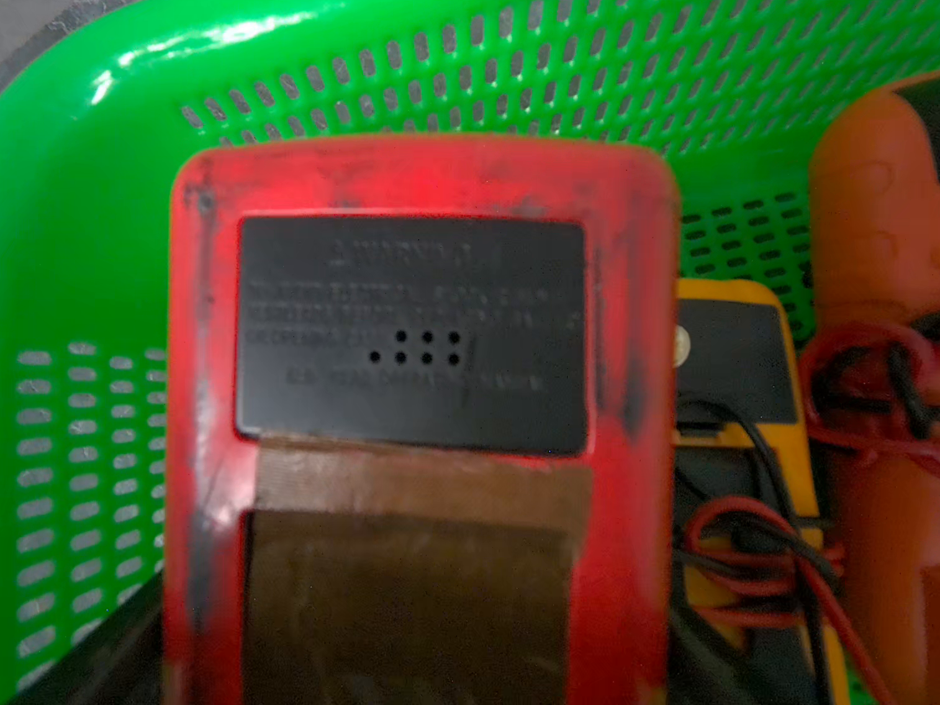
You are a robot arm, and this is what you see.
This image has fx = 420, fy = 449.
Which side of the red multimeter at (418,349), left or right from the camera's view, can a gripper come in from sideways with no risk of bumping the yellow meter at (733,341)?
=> left
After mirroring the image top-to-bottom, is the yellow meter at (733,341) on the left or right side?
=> right
